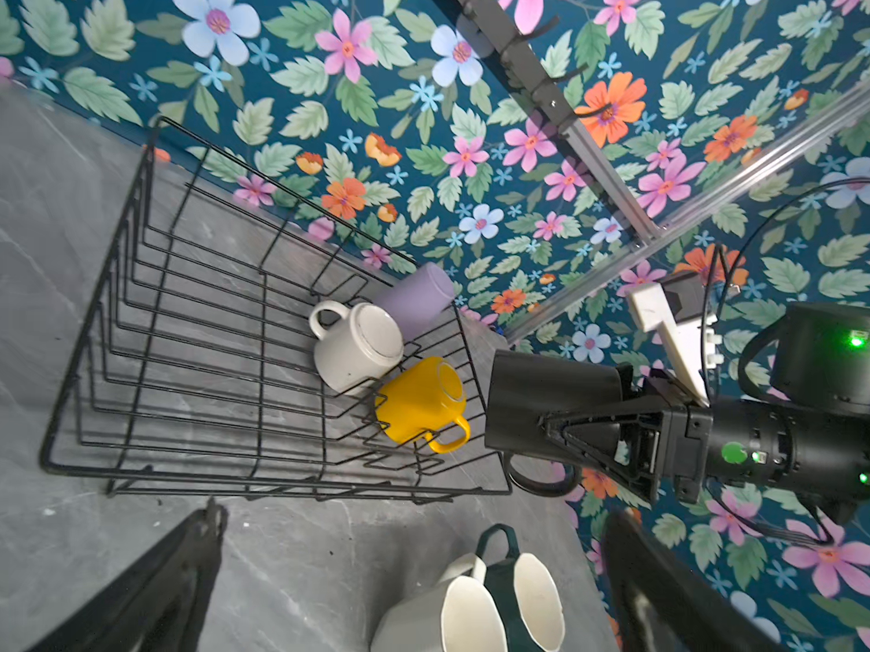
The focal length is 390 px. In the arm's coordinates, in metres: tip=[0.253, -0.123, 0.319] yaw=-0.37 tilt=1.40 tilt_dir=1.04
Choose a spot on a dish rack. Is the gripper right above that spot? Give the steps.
Dish rack: pixel (197, 406)
Spot straight below the gripper: below the picture
Offset right in the picture ≈ -0.008 m
Offset up in the picture ≈ 0.200 m
Picture right, in the arm's axes = (cos(yaw), sin(yaw)) = (cos(-0.37), sin(-0.37)) = (0.932, -0.362)
Picture up, in the arm's axes = (-sin(yaw), cos(yaw)) = (0.362, 0.932)
Move = offset right × picture right + offset up × picture up = -0.008 × (0.932, -0.362) + 0.200 × (0.362, 0.932) = (0.065, 0.189) m
New position = tip + move = (0.253, -0.123) + (0.065, 0.189) = (0.318, 0.066) m
Length of the move = √(0.065² + 0.189²) = 0.200 m
Lined up (within 0.02 m)? 0.200 ≥ 0.02, so no
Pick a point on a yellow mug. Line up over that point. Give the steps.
Yellow mug: pixel (424, 394)
Spot straight below the gripper: below the picture
Offset right in the picture ≈ 0.199 m
Offset up in the picture ≈ 0.258 m
Picture right, in the arm's axes = (cos(yaw), sin(yaw)) = (cos(-0.37), sin(-0.37)) = (0.932, -0.362)
Picture up, in the arm's axes = (-sin(yaw), cos(yaw)) = (0.362, 0.932)
Move = offset right × picture right + offset up × picture up = 0.199 × (0.932, -0.362) + 0.258 × (0.362, 0.932) = (0.279, 0.168) m
New position = tip + move = (0.253, -0.123) + (0.279, 0.168) = (0.532, 0.045) m
Length of the move = √(0.279² + 0.168²) = 0.326 m
Already lined up (within 0.02 m)? 0.326 ≥ 0.02, so no
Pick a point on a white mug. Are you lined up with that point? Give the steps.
White mug: pixel (359, 351)
Spot straight below the gripper: below the picture
Offset right in the picture ≈ 0.103 m
Offset up in the picture ≈ 0.267 m
Picture right, in the arm's axes = (cos(yaw), sin(yaw)) = (cos(-0.37), sin(-0.37)) = (0.932, -0.362)
Picture up, in the arm's axes = (-sin(yaw), cos(yaw)) = (0.362, 0.932)
Move = offset right × picture right + offset up × picture up = 0.103 × (0.932, -0.362) + 0.267 × (0.362, 0.932) = (0.193, 0.212) m
New position = tip + move = (0.253, -0.123) + (0.193, 0.212) = (0.446, 0.089) m
Length of the move = √(0.193² + 0.212²) = 0.287 m
Lined up (within 0.02 m)? 0.287 ≥ 0.02, so no
